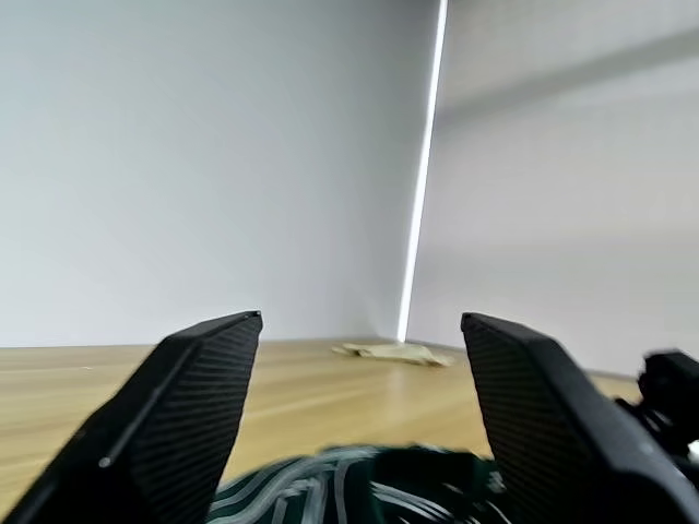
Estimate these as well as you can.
Which lies at a shorter distance from the camera: point column 443, row 56 or point column 55, row 345?
Answer:
point column 55, row 345
Please report the distance between the lens and point column 446, row 221.
Answer:
41.1in
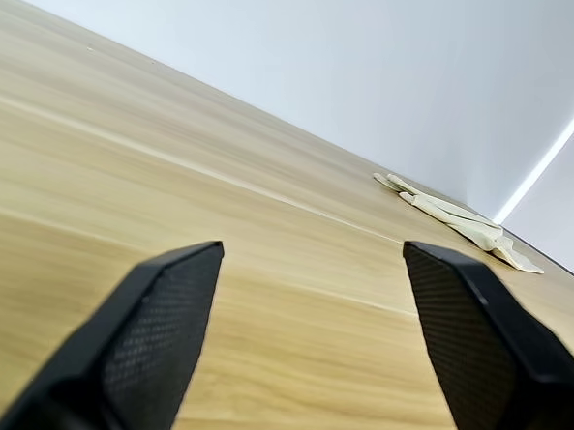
Which lies at a shorter distance from the camera: point column 277, row 350 or point column 468, row 43?
Answer:
point column 277, row 350
Please report the distance between the lens and point column 356, row 230.
Answer:
12.6in
